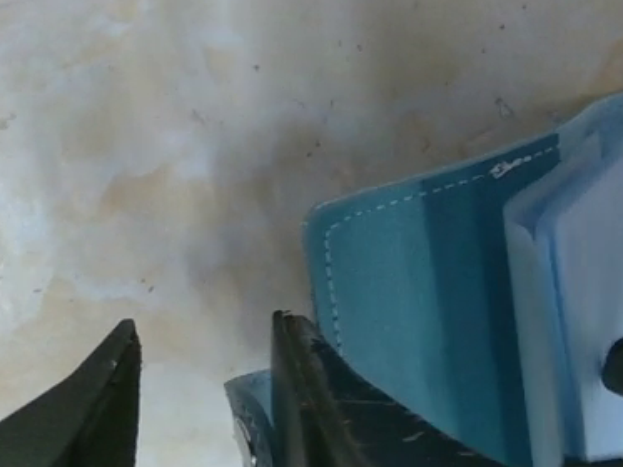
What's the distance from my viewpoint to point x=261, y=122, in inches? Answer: 6 inches.
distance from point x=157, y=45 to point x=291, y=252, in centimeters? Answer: 6 centimeters.
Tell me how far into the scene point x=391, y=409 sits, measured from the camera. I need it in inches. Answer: 4 inches.
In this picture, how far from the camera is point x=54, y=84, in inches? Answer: 6 inches.
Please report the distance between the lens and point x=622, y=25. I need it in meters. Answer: 0.17 meters.
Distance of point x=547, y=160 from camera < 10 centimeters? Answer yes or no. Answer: No.
